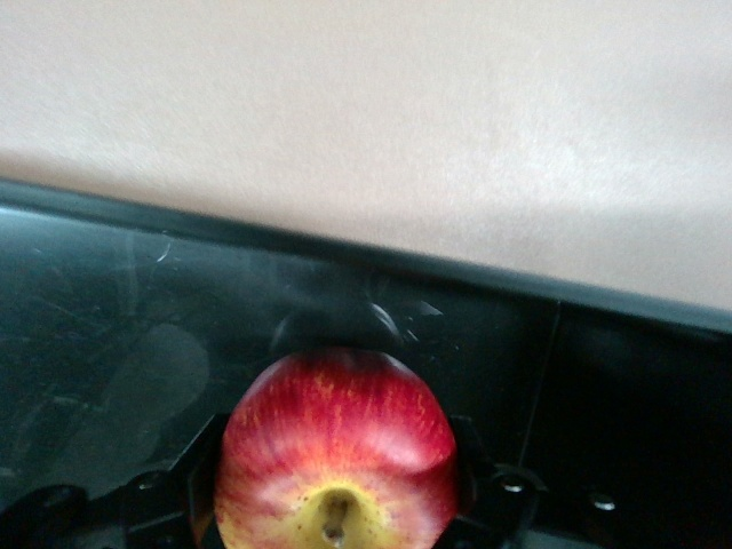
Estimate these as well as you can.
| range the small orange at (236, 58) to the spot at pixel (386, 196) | Small orange not visible |
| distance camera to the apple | 4.5 inches |
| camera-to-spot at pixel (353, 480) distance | 4.6 inches |
